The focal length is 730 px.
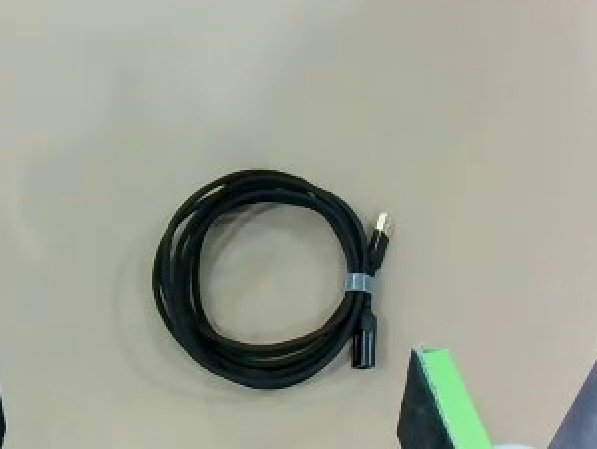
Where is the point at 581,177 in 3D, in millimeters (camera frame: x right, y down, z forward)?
(201, -31, 486)

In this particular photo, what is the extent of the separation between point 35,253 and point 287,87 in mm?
212

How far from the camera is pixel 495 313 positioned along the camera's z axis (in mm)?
450

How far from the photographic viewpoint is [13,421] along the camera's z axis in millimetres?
419

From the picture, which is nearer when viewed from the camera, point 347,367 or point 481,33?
point 347,367

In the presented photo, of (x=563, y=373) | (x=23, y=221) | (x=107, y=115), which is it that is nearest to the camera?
(x=563, y=373)

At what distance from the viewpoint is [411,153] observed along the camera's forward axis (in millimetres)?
494

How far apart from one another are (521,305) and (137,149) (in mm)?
280

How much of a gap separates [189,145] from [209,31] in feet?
0.330

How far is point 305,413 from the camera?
0.426 meters

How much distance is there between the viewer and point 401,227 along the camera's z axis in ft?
1.550

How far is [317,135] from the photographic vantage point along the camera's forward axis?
1.638 ft

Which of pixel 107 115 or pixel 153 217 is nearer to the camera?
pixel 153 217

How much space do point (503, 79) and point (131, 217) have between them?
287 mm

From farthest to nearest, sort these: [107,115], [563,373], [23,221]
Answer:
1. [107,115]
2. [23,221]
3. [563,373]

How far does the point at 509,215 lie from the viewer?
47.6cm

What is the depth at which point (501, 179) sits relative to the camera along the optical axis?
19.12 inches

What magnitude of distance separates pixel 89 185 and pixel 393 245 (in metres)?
0.210

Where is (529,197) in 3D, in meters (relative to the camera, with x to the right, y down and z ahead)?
(0.159, -0.017, 0.481)

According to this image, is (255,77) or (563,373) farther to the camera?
(255,77)

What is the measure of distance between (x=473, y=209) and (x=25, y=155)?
316 mm

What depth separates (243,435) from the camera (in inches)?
16.53

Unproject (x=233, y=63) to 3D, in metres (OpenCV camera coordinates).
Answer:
(-0.046, -0.118, 0.523)
